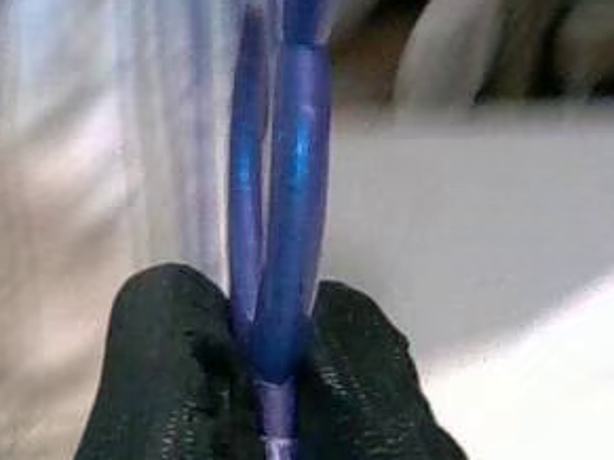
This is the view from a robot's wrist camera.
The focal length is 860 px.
Along the camera's viewing axis, pixel (608, 317) is 419 millimetres out.
The range from the camera to pixel (180, 334) is 76 millimetres.
Along the camera's viewing axis, pixel (520, 401) is 359 millimetres out.
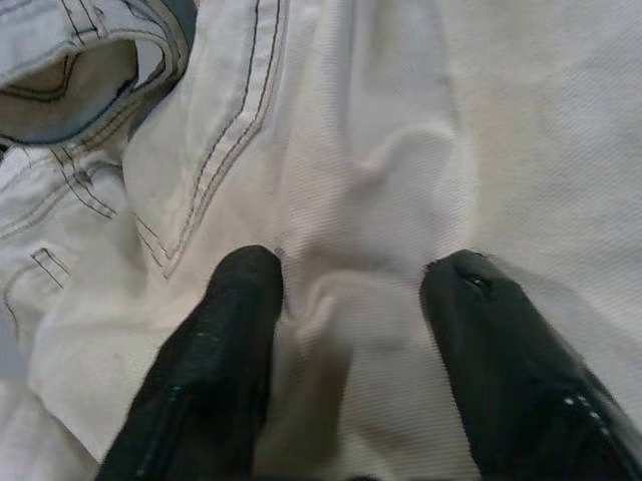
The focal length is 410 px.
Along the camera's viewing axis, pixel (477, 143) is 102 millimetres out.
The range from the camera to pixel (119, 289) is 135 millimetres.
Along the camera's viewing axis, pixel (170, 121) is 149 millimetres out.
